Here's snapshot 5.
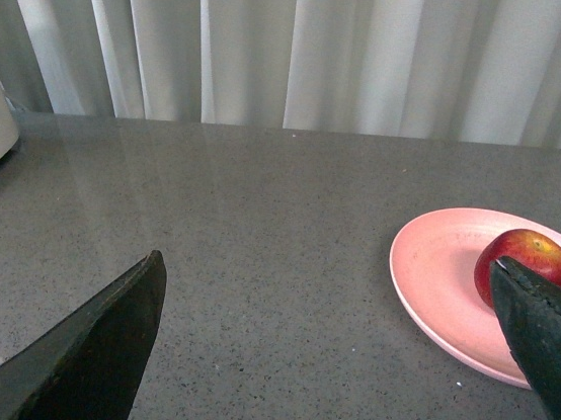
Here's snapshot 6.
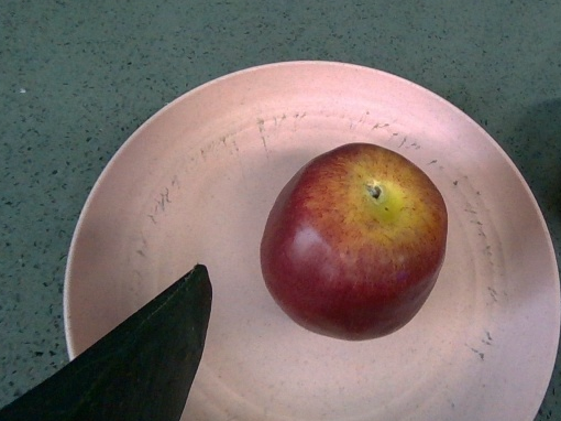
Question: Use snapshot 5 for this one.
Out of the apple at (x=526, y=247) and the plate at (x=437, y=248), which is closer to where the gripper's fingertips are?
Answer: apple

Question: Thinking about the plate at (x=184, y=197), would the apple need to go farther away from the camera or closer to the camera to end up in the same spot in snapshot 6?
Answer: farther

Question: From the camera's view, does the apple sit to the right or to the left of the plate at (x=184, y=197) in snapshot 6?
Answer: right

